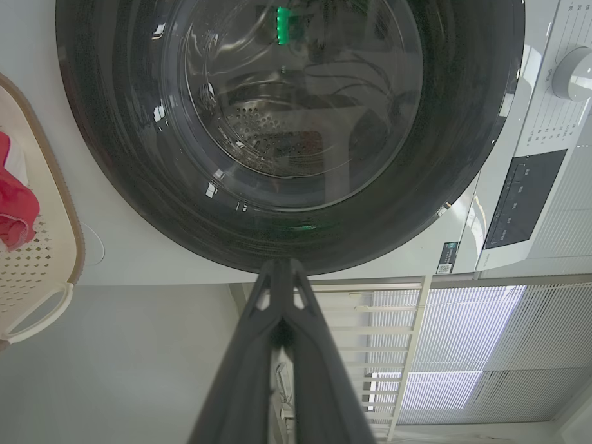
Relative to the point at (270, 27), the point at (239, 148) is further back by 0.072 m.
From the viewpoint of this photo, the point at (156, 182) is 0.390 m away.
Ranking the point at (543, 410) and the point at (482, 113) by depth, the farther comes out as the point at (543, 410).
